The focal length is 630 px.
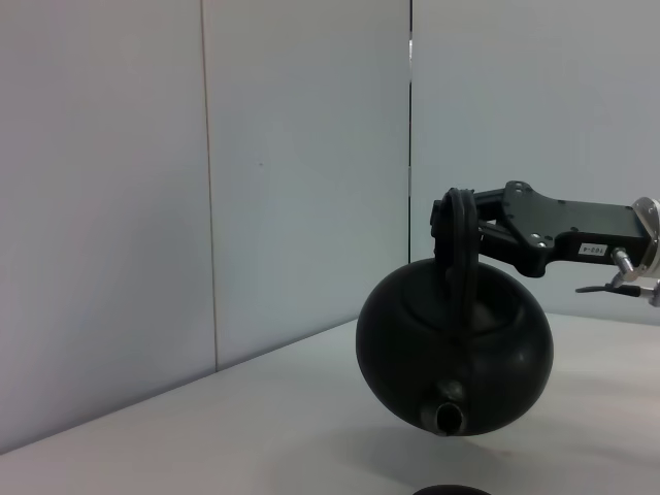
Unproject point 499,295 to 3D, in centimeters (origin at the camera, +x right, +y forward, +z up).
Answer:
(11.0, 39.3, -2.8)

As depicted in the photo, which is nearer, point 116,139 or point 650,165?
point 116,139

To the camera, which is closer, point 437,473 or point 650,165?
point 437,473

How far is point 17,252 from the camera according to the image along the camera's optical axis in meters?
0.490

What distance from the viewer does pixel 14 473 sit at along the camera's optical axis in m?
0.445

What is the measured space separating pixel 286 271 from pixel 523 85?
413 millimetres

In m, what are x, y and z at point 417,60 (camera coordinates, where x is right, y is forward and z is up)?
(0.139, 0.932, 0.281)

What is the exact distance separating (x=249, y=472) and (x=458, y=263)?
20.5 centimetres

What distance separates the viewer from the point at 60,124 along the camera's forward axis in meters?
0.508

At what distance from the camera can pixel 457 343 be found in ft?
1.218

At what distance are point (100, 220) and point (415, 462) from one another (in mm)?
326

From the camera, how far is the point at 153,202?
22.99 inches

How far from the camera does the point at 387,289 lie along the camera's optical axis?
0.415 m

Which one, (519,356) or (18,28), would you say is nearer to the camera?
(519,356)

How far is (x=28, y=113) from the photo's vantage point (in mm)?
486

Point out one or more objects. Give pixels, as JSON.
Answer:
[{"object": "handle", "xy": [456, 248]}]

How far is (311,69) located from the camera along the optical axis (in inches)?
29.52

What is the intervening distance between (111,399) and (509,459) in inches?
13.47
